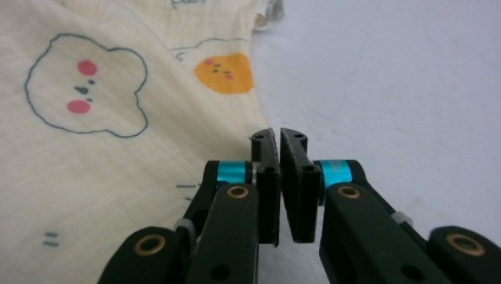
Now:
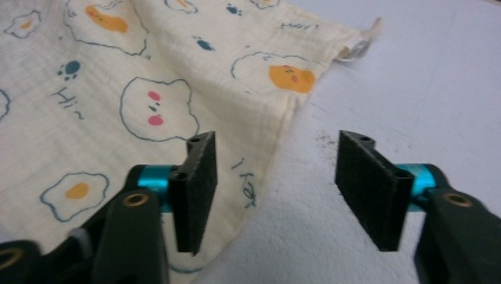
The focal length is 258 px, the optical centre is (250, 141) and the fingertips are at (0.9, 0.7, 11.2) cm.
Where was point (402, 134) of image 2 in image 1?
[326, 118]
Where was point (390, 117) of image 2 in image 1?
[314, 98]
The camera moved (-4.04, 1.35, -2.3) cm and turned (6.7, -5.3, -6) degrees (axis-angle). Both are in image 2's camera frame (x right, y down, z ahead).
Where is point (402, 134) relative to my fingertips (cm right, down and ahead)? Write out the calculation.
Same point in image 1: (326, 118)
Lens distortion: small
With the camera's turn undone = (326, 118) rotated by (-6.7, 5.3, 6) degrees = (353, 158)
Parallax in x = 353 - 402 = -49 px
Pixels from centre = 353 - 250 = 103 px
Depth = (focal length × move right - pixels from centre × move ahead) / parallax = (258 × (-4.04) - 103 × (-2.3)) / (-49) = (-1042.32 - (-236.9)) / (-49) = -805.42 / (-49) = 16.4 cm
Right of the camera = (x - centre x) × depth / focal length = (402 - 250) × 16.4 / 258 = 9.7 cm
Down from the camera = (y - centre y) × depth / focal length = (134 - 141) × 16.4 / 258 = -0.4 cm
From the fingertips = (right, down, depth) - fingertips = (9.7, -0.4, 16.4) - (0.9, 0.7, 11.2) = (8.8, -1.1, 5.2) cm
Is that point where the fingertips would close? no
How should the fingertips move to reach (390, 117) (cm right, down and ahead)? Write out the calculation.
Same point in image 1: (314, 98)
Lens distortion: small
With the camera's turn undone = (314, 98) rotated by (-6.7, 5.3, 6) degrees = (342, 136)
Parallax in x = 342 - 390 = -48 px
Pixels from centre = 342 - 250 = 92 px
Depth = (focal length × move right - pixels from centre × move ahead) / parallax = (258 × (-4.04) - 92 × (-2.3)) / (-48) = (-1042.32 - (-211.6)) / (-48) = -830.72 / (-48) = 17.3 cm
Right of the camera = (x - centre x) × depth / focal length = (390 - 250) × 17.3 / 258 = 9.4 cm
Down from the camera = (y - centre y) × depth / focal length = (117 - 141) × 17.3 / 258 = -1.6 cm
From the fingertips = (right, down, depth) - fingertips = (9.4, -1.6, 17.3) - (0.9, 0.7, 11.2) = (8.5, -2.3, 6.1) cm
Is that point where the fingertips would close? no
